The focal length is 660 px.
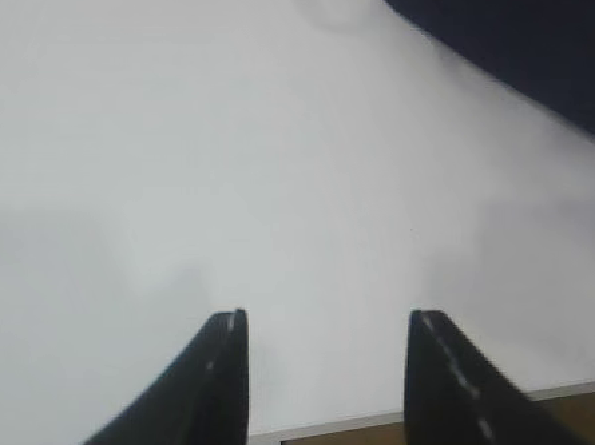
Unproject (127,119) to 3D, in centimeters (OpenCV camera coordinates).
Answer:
(-10.2, -6.2, 39.8)

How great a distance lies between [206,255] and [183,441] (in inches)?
10.30

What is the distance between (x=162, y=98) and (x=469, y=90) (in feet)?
0.615

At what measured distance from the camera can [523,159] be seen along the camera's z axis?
356 millimetres

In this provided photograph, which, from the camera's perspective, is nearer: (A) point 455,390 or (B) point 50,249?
(A) point 455,390

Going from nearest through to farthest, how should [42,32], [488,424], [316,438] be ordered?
[488,424] < [316,438] < [42,32]

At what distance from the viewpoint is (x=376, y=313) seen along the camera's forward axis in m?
0.313

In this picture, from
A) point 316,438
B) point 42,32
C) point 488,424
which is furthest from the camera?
point 42,32

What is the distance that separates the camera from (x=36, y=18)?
458 millimetres

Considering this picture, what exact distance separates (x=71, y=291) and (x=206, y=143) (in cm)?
11.1

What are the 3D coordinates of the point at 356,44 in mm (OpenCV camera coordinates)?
(38, -115, 418)

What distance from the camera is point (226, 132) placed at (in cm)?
38.5

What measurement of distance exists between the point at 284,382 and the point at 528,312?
0.385 ft

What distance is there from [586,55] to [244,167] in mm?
187

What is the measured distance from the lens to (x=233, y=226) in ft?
1.140

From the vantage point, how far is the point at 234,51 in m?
0.423

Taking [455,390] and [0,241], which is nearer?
[455,390]

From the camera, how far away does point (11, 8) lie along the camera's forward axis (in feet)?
1.529

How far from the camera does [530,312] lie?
0.306m

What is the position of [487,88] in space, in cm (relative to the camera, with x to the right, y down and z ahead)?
(11.3, -8.0, 38.7)

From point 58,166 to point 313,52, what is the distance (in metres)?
0.170

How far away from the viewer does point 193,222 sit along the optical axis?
0.351 m

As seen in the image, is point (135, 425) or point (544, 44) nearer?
point (135, 425)
